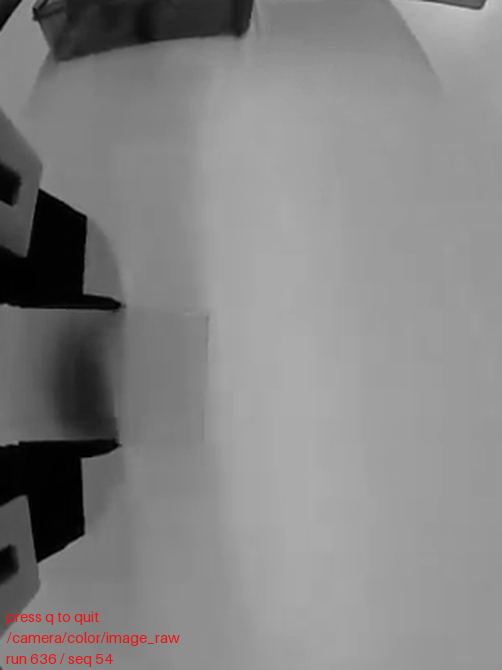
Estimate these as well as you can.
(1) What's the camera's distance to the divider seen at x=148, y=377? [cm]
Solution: 12.5 centimetres
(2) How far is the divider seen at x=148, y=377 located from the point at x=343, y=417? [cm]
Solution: 7.4 centimetres
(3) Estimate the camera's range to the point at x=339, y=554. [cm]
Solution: 12.1 centimetres
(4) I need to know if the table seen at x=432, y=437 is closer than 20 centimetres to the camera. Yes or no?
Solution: yes
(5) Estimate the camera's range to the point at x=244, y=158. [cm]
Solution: 13.8 centimetres
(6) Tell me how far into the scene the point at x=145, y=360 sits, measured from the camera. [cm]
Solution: 12.6 centimetres
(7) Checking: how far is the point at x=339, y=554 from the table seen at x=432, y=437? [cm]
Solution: 6.2 centimetres
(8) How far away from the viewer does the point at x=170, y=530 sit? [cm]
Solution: 11.8 centimetres
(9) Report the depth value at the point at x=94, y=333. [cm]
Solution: 12.5 centimetres
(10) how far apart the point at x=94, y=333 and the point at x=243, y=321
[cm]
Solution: 5.6 centimetres
